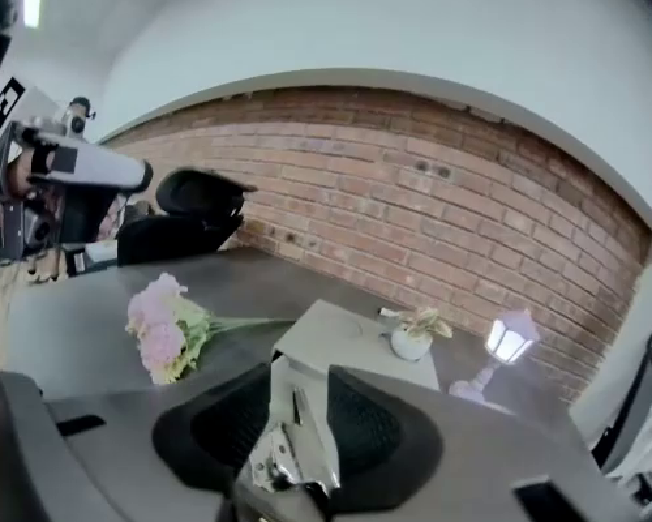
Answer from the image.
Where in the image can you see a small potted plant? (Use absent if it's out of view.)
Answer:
column 410, row 339
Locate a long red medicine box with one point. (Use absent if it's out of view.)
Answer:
absent
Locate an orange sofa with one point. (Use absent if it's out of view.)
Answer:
absent
